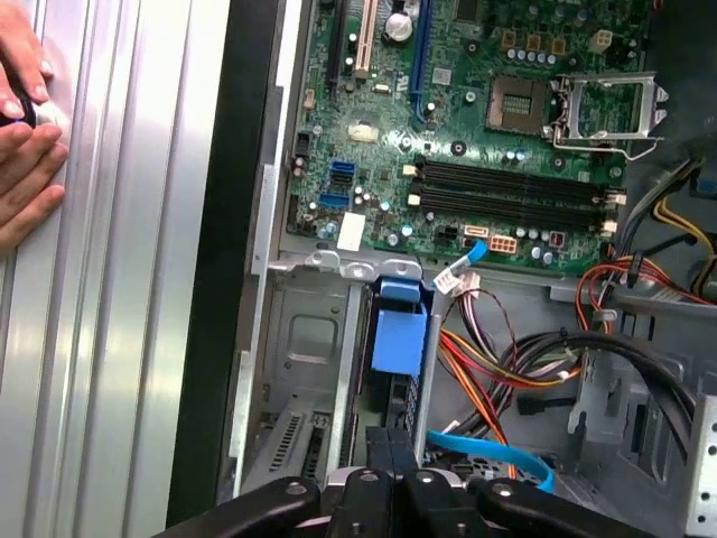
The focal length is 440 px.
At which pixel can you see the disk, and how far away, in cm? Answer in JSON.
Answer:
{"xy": [399, 341], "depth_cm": 19.2}

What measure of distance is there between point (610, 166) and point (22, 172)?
0.436m

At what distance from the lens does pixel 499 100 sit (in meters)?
0.329

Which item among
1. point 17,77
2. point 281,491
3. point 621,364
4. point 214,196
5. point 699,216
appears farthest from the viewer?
point 699,216

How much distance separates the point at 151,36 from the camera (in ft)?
1.115

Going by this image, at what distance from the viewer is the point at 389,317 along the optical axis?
19.2cm

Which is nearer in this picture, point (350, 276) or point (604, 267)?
point (350, 276)

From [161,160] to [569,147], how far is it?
30.9 centimetres

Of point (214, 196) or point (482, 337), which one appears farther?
point (482, 337)

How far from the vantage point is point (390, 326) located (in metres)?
0.192

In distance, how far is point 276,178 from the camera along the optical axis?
0.181 metres

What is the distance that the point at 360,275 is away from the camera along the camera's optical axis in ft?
0.626

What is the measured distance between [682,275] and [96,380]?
18.49 inches

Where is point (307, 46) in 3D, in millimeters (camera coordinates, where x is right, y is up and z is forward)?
(-38, 170, 329)

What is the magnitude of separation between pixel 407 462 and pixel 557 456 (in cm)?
28.1

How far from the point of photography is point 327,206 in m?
0.328

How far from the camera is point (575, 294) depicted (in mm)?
322

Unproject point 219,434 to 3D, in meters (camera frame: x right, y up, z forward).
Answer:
(-0.056, -0.064, 0.177)
